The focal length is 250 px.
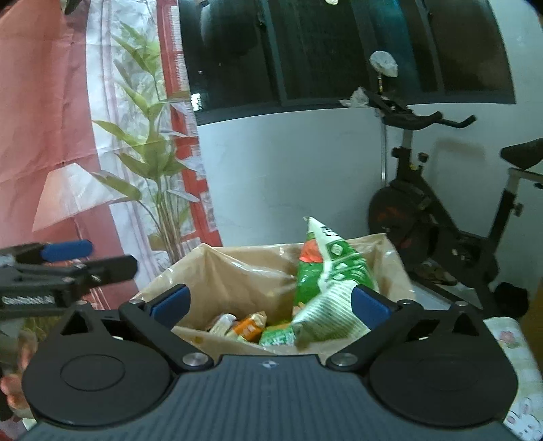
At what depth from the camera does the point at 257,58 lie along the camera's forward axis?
1.226m

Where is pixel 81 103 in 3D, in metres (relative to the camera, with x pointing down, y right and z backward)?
(-0.295, -0.458, -0.441)

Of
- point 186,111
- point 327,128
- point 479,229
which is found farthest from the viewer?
point 327,128

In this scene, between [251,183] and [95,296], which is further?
[251,183]

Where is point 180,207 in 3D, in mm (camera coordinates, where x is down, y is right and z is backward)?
(-54, -279, -766)

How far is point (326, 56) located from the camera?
1347 millimetres

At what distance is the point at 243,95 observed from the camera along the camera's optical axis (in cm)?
125.2

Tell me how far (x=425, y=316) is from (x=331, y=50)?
1.771m

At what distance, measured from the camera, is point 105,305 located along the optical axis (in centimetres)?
53.1

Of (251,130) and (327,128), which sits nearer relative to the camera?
(251,130)

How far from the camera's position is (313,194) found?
53.39 inches

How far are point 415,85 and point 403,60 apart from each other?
0.198 m

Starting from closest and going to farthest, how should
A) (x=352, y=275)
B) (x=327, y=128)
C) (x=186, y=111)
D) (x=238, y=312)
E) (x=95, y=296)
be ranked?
(x=352, y=275) → (x=238, y=312) → (x=95, y=296) → (x=186, y=111) → (x=327, y=128)

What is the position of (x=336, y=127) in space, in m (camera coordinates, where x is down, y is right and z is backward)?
(-0.549, 0.383, -1.324)

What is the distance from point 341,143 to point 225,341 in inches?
53.86

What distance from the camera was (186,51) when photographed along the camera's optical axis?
106.7 cm

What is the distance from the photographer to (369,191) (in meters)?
1.498

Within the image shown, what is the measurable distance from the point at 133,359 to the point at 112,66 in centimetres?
75.1

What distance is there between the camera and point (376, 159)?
146.5cm

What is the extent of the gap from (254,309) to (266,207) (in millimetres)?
893

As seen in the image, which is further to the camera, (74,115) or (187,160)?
(187,160)

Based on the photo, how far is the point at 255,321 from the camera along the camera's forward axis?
1.113 ft

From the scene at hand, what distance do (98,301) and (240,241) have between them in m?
0.803
